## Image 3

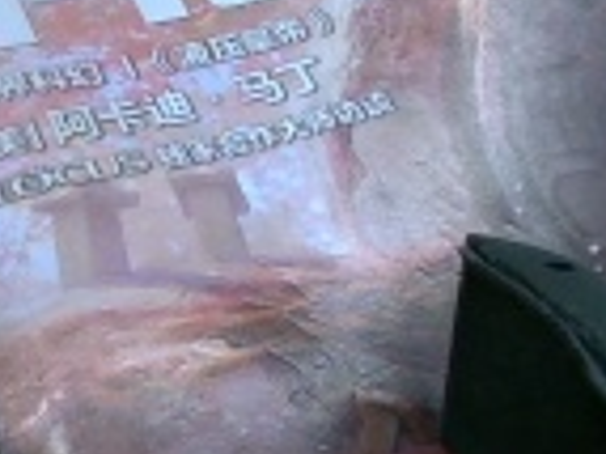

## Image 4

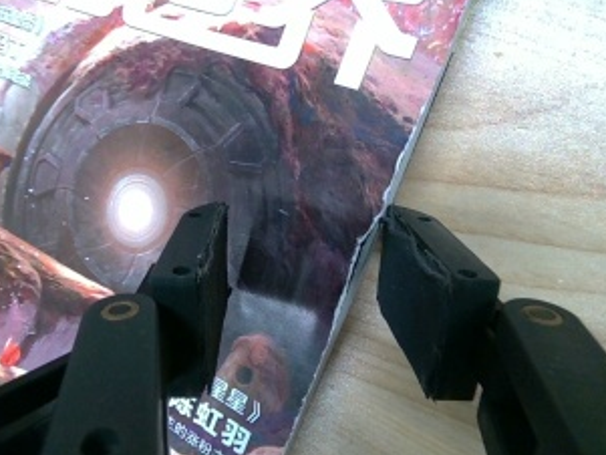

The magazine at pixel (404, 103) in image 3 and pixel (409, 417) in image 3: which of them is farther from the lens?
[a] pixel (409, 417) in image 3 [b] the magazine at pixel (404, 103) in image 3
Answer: b
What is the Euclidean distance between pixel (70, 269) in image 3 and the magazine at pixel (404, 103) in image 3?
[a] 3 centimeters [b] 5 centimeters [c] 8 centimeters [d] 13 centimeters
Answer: b
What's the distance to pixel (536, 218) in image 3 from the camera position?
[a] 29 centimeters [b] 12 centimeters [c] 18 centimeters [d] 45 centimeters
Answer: b
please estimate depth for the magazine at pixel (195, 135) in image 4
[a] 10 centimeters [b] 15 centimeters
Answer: a
